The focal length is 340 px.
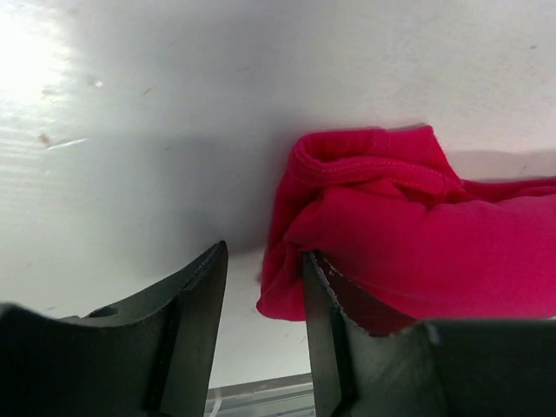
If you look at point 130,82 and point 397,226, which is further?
point 397,226

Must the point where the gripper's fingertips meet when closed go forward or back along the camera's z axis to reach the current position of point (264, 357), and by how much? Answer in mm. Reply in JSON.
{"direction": "forward", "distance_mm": 64}

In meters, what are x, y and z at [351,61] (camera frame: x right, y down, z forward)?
(0.026, -0.051, 0.115)

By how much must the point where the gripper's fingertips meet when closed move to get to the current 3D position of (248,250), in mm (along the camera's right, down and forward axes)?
(-7, 0, 4)

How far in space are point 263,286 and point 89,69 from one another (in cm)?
10.8

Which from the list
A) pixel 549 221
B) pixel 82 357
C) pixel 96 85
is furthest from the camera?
pixel 549 221

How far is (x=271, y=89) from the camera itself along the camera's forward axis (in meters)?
0.113

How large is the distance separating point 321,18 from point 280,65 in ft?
0.061

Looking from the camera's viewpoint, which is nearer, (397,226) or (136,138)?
(136,138)

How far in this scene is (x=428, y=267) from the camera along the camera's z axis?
0.132 metres

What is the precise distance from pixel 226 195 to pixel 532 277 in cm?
13.3

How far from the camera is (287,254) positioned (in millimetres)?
139

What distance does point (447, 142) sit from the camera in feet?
0.499

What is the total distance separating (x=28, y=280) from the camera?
0.126 metres

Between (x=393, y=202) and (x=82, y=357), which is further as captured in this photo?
(x=393, y=202)

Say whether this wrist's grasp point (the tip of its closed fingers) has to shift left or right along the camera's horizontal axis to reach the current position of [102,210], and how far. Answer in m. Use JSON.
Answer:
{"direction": "left", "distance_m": 0.055}

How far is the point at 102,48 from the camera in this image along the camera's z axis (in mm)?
91

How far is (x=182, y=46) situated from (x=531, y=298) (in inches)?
6.65

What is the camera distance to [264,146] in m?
0.125

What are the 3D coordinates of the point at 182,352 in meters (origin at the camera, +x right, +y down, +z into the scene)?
(-0.024, 0.036, 0.085)

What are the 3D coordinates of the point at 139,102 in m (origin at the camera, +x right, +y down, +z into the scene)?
(-0.042, -0.033, 0.102)

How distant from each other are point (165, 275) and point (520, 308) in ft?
0.511

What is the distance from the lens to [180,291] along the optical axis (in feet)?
0.296

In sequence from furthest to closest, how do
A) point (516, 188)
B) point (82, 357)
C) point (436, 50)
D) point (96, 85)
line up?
point (516, 188) > point (436, 50) > point (96, 85) > point (82, 357)

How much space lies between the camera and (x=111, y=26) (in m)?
0.089

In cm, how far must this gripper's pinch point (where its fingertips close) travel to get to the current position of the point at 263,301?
2.3

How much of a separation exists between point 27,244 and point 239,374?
149 millimetres
